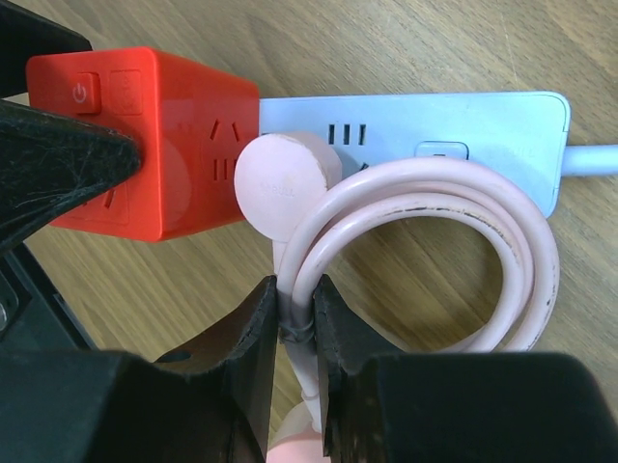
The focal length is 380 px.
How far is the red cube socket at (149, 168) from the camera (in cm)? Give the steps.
True span ≈ 5.7 cm
Edges: (139, 47), (155, 240)
Span in pixels = √((155 - 139)² + (240 - 47)²) = 194 px
Depth = focal length × true span / span in pixels = 380 × 5.7 / 194 = 11.2 cm
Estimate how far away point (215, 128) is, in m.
0.136
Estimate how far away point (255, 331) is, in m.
0.091
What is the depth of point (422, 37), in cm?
15.6
